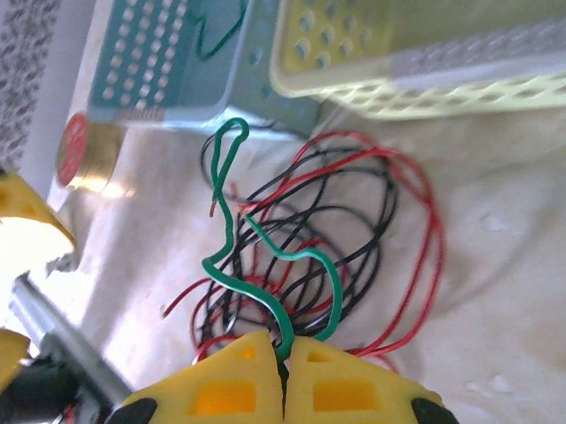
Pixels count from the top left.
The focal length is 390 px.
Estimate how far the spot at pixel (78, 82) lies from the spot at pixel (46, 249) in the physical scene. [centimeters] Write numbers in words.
fifty-eight centimetres
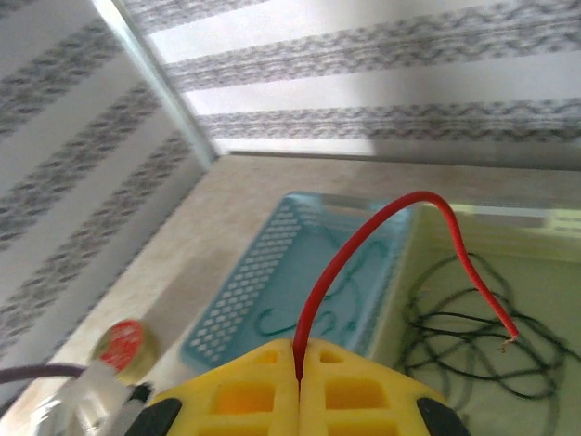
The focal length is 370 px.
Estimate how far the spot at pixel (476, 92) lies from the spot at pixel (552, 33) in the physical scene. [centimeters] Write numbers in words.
eleven centimetres
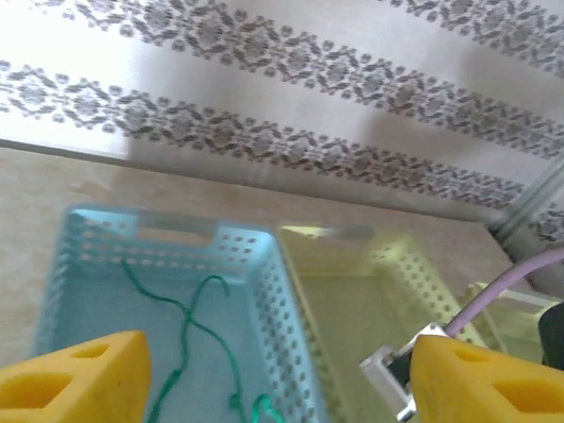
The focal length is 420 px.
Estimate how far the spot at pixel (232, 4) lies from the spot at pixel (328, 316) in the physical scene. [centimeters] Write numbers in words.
thirty-eight centimetres
